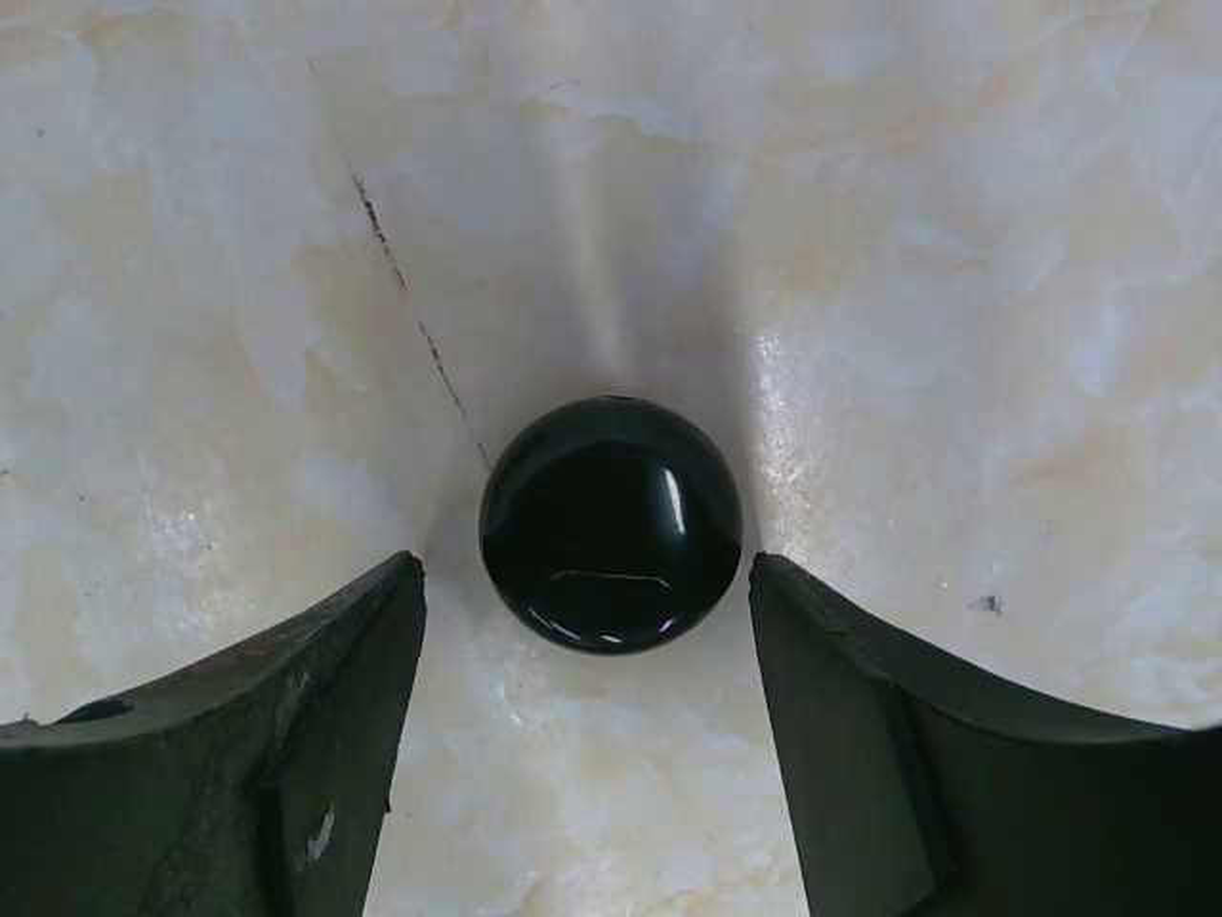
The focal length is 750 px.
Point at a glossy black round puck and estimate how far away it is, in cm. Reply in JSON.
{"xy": [613, 511], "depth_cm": 13.1}
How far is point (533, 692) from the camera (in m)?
0.162
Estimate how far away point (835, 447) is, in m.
0.150
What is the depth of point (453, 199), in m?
0.138
